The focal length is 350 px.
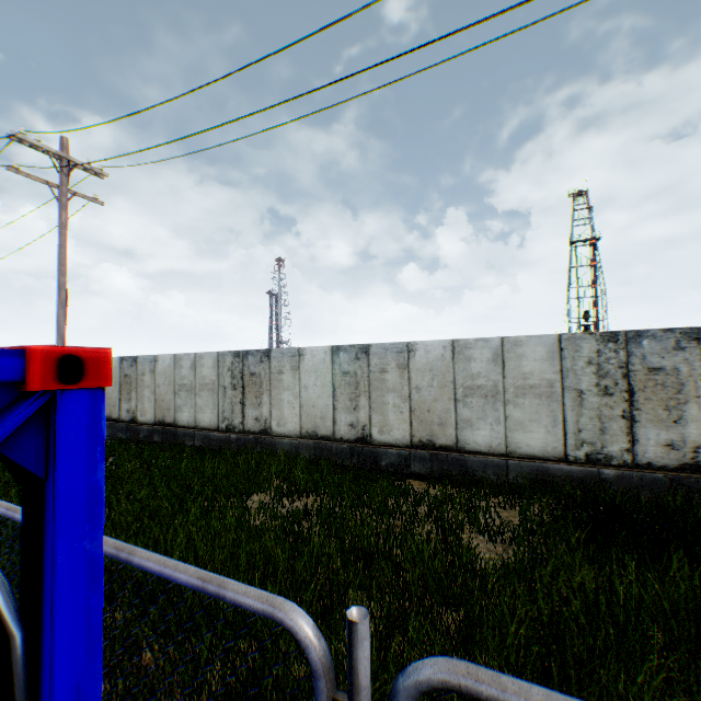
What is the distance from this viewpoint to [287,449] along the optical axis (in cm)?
1142

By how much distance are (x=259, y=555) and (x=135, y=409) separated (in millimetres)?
12765

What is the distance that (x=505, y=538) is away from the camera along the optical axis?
20.0 feet

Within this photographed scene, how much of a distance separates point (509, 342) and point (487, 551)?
189 inches

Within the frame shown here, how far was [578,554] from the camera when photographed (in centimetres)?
486

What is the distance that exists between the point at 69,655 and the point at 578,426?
30.1 ft

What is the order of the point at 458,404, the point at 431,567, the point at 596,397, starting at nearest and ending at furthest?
the point at 431,567
the point at 596,397
the point at 458,404

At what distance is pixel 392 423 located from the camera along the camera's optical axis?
32.6 ft

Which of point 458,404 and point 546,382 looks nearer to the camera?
point 546,382

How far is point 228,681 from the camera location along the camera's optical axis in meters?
3.07

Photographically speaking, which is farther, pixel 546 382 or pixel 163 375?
pixel 163 375

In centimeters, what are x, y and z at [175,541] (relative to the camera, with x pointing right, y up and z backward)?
(-300, -328, -601)

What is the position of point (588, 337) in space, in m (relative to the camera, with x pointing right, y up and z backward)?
(5.37, 0.28, -7.91)

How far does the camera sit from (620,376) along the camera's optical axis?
300 inches

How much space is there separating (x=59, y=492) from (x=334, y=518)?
6253 mm

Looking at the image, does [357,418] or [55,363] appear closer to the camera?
[55,363]

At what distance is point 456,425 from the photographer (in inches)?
360

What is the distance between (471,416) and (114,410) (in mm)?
15502

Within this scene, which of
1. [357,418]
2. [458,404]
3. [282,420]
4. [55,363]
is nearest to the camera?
[55,363]

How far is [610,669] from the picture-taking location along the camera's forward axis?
3109 millimetres

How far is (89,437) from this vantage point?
3.66 ft

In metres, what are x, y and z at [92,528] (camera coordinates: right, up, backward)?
(-0.82, -0.57, -1.11)

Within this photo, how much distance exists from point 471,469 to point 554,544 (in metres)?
3.30
